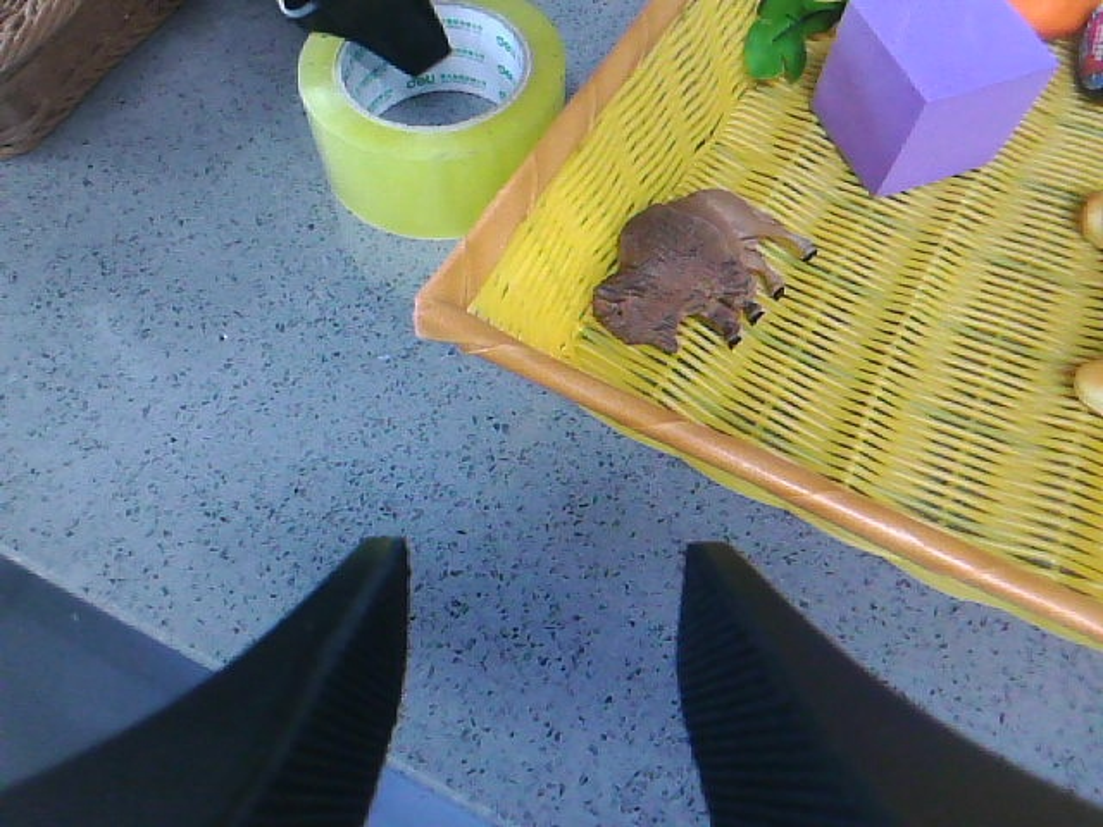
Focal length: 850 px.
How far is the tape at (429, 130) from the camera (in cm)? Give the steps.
Physical span ≈ 10.4 cm
Edge pixels: (319, 154), (563, 87)
Span in the image = √((563 − 319)² + (154 − 87)²) = 253 px
Distance = focal length × physical span / span in the image = 850 × 10.4 / 253 = 34.9 cm
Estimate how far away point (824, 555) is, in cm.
29.3
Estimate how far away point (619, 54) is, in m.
0.31
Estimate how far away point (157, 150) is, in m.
0.38
